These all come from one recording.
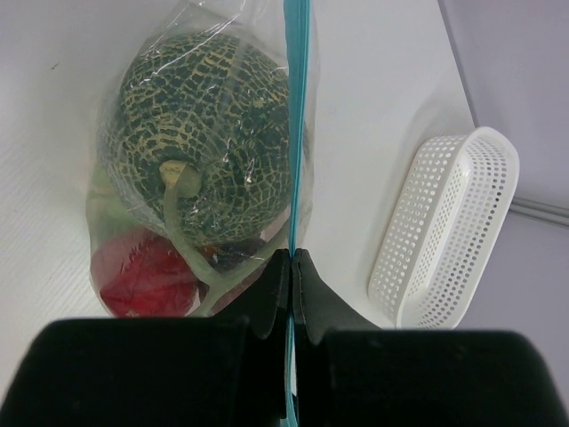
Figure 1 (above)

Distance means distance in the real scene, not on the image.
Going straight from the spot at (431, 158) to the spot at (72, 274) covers 48.2 centimeters.
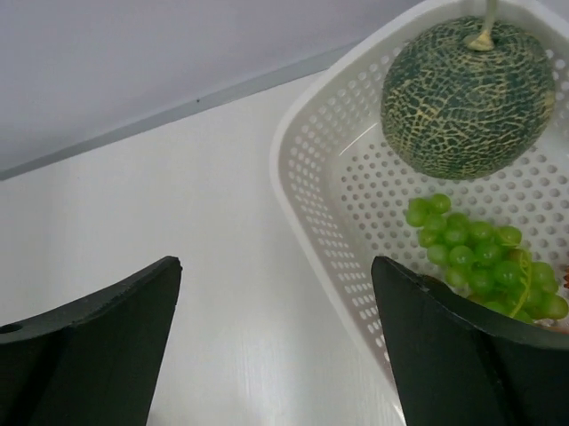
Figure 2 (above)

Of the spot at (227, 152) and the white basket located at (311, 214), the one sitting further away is the spot at (227, 152).
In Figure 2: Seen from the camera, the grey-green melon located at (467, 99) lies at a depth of 22.1 centimeters.
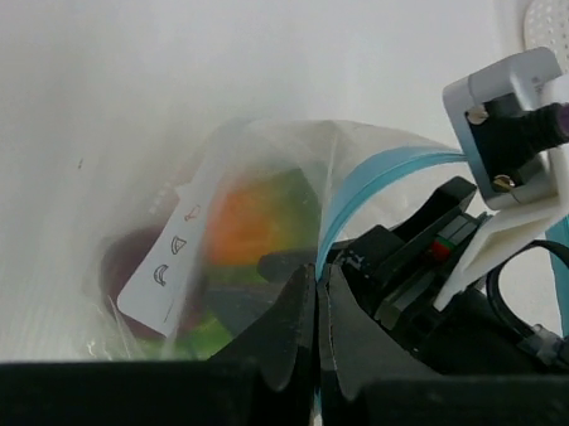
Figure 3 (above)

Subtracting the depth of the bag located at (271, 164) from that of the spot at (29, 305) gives -7.8 centimeters.
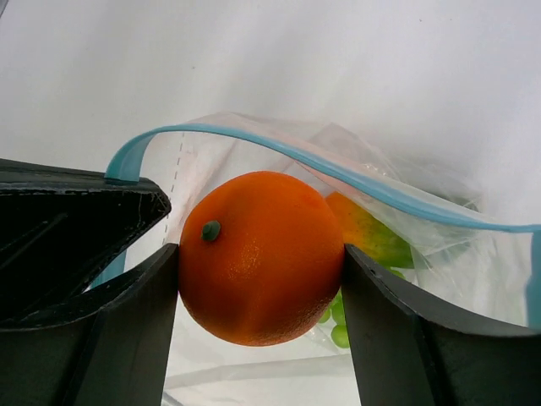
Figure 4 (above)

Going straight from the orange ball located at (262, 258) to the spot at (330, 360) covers 23.1 centimeters.
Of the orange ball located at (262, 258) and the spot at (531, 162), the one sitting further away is the spot at (531, 162).
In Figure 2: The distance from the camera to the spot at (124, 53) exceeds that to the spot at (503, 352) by 34.3 centimeters.
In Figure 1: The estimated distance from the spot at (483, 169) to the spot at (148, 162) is 62.3 centimeters.
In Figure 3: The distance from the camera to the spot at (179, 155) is 33.3 centimeters.
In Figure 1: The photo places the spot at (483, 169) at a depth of 64.2 centimeters.
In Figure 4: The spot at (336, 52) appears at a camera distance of 30.6 centimeters.
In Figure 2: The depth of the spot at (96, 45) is 38.9 centimeters.
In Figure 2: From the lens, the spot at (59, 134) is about 57.8 centimeters away.
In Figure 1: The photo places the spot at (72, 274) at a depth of 31.5 centimeters.
